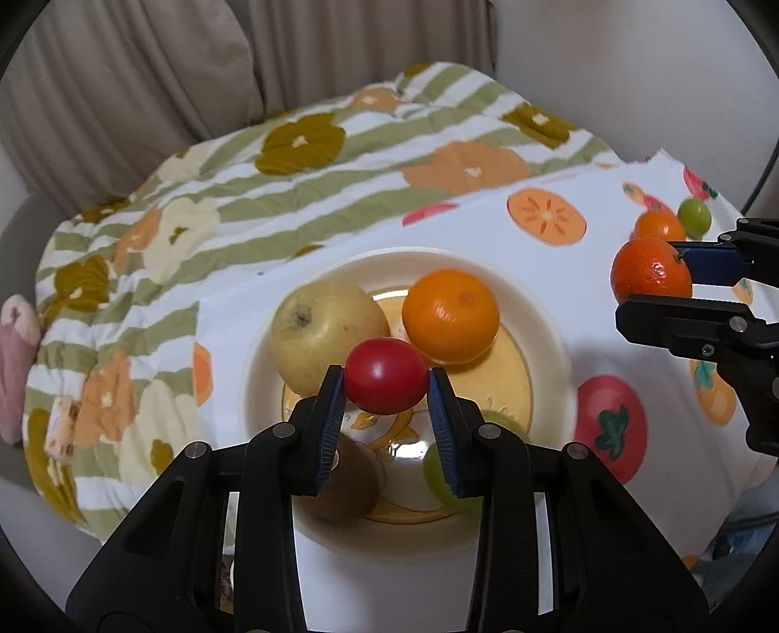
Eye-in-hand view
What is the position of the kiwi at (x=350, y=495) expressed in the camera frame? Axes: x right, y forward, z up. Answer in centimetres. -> (-1.8, 12.3, -9.6)
